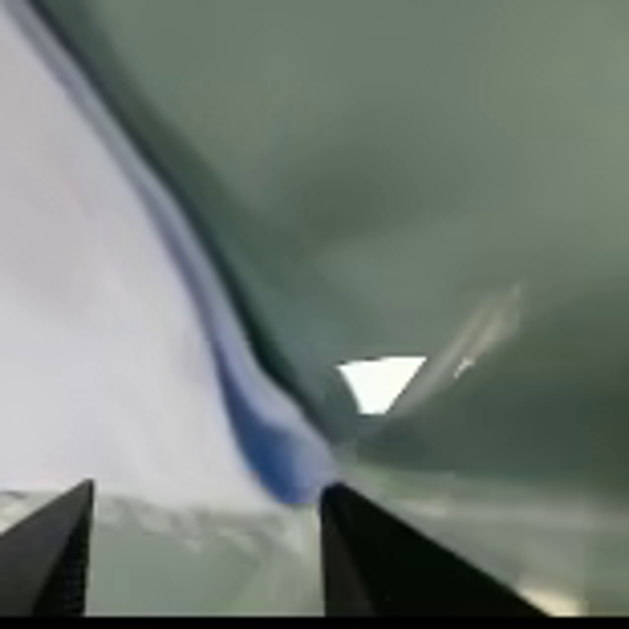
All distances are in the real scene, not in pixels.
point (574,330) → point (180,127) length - 7.0 cm.
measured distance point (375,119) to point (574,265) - 3.4 cm.
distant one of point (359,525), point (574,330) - Point (359,525).
